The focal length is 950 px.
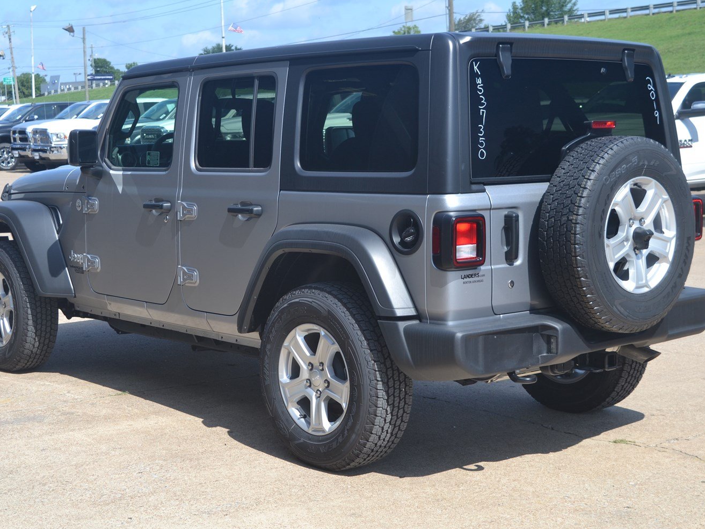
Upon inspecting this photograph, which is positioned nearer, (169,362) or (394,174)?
(394,174)

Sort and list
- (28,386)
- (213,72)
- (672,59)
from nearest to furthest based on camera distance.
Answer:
(213,72)
(28,386)
(672,59)

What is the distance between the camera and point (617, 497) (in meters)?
4.13

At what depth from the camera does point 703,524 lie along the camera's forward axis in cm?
380

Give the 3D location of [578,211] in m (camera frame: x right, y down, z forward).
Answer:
(0.95, -0.22, 4.00)

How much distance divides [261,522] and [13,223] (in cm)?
330

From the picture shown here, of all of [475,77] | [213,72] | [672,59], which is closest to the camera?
[475,77]

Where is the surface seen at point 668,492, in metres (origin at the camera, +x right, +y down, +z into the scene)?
(1.39, 1.00, 4.18)

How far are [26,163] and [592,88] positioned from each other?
22.7 meters

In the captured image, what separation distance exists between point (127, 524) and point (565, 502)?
184 centimetres

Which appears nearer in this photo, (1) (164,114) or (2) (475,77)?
(2) (475,77)

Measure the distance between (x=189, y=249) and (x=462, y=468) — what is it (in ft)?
6.19

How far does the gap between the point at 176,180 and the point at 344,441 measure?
1.88m

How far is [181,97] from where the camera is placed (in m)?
5.37

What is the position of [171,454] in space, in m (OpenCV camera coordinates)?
(-0.91, 0.95, 4.73)

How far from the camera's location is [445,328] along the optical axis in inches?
156

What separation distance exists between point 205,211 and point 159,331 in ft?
3.28

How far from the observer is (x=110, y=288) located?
5805 millimetres

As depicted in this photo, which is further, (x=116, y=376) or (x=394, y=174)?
(x=116, y=376)

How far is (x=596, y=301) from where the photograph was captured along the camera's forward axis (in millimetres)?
4056

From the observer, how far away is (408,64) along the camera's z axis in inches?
165

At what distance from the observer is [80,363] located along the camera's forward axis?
22.4 feet

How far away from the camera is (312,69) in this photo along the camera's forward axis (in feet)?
15.2
